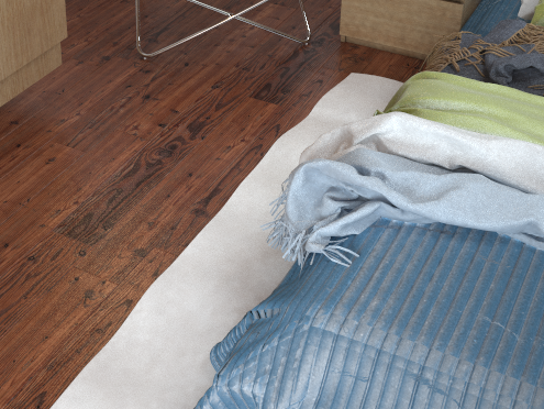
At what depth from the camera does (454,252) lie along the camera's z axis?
81.4 inches

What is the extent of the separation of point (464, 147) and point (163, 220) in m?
0.83

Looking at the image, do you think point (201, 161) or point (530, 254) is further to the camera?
point (201, 161)

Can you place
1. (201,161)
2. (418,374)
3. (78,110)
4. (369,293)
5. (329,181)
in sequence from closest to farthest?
1. (418,374)
2. (369,293)
3. (329,181)
4. (201,161)
5. (78,110)

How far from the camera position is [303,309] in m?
1.94

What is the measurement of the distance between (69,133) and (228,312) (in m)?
0.93

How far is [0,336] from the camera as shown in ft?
7.36

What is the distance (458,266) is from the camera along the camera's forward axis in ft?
6.67

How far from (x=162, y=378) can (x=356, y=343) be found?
489 mm

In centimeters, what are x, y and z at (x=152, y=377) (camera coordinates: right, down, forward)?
(-26, 36, 214)

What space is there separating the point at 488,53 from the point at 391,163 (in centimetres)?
67

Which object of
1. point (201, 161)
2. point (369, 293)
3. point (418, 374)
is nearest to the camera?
point (418, 374)

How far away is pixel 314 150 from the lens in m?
2.38

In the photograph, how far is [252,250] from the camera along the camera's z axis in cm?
247

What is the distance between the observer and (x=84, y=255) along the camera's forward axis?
8.12 ft

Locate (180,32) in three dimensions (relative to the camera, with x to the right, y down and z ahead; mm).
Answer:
(-334, -626, 3493)

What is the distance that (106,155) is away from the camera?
2836 millimetres

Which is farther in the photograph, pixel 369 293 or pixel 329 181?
pixel 329 181

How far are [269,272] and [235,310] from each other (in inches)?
6.2

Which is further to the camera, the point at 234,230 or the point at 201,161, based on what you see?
the point at 201,161

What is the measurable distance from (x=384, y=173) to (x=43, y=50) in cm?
125

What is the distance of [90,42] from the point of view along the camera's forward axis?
3.41 metres

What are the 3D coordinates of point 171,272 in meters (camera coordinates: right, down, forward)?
(-0.24, 0.16, 2.41)
